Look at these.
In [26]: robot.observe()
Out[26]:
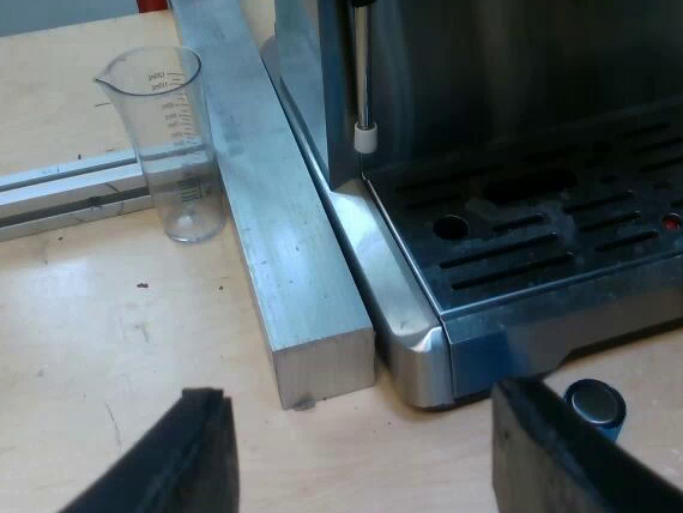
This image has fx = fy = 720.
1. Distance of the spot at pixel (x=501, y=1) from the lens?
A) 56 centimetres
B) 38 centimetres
B) 38 centimetres
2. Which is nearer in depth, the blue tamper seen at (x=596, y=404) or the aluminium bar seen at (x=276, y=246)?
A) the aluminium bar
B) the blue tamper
B) the blue tamper
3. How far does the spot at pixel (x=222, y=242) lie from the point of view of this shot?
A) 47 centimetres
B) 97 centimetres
A) 47 centimetres
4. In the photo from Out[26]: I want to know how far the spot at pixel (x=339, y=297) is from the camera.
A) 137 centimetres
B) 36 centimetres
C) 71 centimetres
B) 36 centimetres
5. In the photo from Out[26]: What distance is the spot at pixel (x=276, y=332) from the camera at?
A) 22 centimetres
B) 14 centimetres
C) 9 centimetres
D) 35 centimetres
D) 35 centimetres
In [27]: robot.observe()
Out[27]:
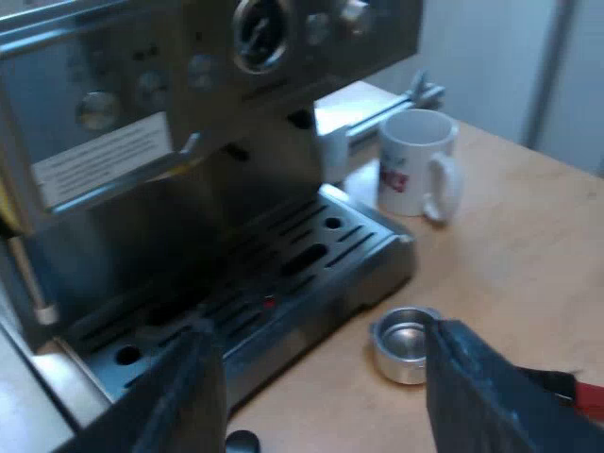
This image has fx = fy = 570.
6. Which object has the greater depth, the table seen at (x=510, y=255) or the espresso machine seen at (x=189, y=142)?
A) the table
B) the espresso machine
A) the table
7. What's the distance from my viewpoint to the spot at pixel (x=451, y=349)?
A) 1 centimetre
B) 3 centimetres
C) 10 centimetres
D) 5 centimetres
C) 10 centimetres
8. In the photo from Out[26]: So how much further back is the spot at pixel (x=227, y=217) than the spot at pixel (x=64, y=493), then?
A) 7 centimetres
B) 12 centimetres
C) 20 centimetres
B) 12 centimetres
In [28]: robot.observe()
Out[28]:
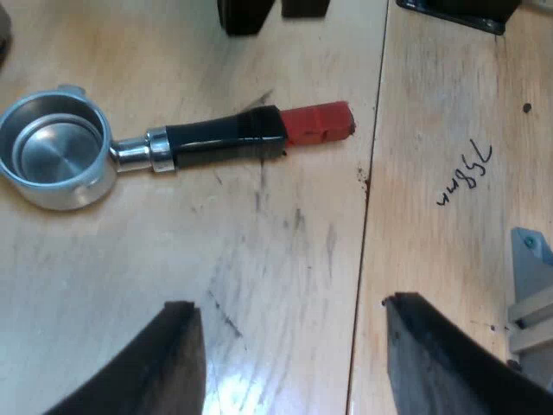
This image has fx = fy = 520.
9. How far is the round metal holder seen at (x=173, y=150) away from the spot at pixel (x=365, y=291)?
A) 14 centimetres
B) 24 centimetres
A) 14 centimetres
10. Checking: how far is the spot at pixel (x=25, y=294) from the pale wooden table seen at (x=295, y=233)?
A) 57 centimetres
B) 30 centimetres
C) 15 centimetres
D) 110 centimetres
C) 15 centimetres
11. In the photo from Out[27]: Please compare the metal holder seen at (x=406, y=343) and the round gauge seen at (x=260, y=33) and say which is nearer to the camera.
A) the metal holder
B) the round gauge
B) the round gauge
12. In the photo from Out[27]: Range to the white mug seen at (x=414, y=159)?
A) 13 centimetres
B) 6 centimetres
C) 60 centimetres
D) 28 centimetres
C) 60 centimetres
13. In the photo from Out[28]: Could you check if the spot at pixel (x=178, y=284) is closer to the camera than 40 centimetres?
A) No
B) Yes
B) Yes
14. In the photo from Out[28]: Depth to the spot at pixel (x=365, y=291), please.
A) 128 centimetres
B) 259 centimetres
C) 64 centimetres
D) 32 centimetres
D) 32 centimetres
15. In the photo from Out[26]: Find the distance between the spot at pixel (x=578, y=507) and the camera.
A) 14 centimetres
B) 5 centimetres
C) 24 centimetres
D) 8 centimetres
D) 8 centimetres
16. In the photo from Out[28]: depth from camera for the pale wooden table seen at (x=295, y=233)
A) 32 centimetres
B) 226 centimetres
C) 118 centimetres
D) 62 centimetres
A) 32 centimetres
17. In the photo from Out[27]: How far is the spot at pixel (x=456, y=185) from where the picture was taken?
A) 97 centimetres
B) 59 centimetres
B) 59 centimetres
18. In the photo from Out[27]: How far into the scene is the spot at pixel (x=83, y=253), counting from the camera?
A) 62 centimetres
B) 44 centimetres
B) 44 centimetres
